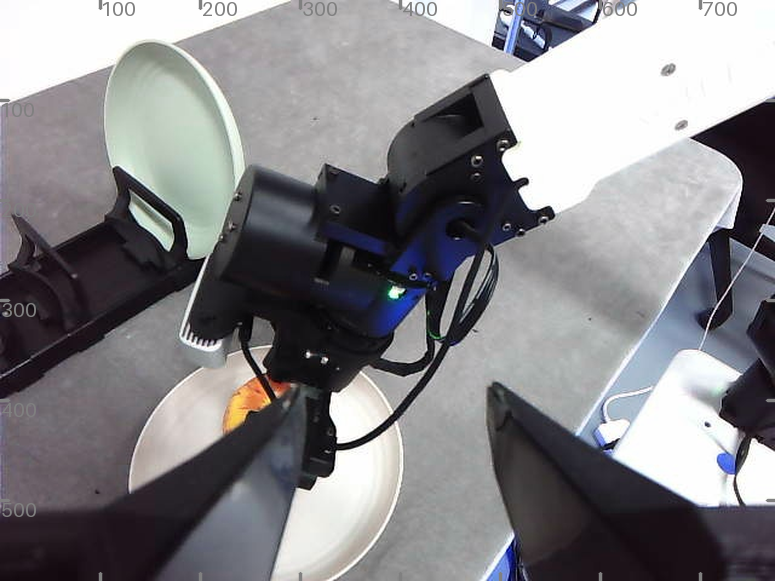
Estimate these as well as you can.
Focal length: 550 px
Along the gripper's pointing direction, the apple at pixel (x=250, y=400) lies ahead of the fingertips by 262 mm.
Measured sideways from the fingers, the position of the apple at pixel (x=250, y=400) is 115 mm to the left.
